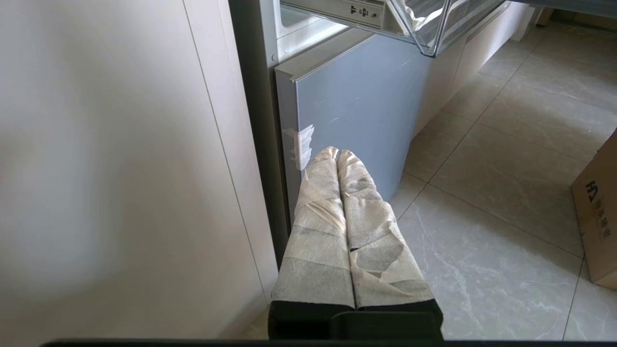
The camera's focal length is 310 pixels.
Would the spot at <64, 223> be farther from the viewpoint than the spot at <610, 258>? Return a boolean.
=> False
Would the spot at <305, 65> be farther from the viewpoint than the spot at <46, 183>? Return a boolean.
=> True
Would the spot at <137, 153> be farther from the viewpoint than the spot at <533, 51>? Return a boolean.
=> False
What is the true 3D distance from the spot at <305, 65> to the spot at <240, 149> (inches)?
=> Best guess: 7.4 inches.
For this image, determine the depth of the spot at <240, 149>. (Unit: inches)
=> Somewhere near 23.0 inches.
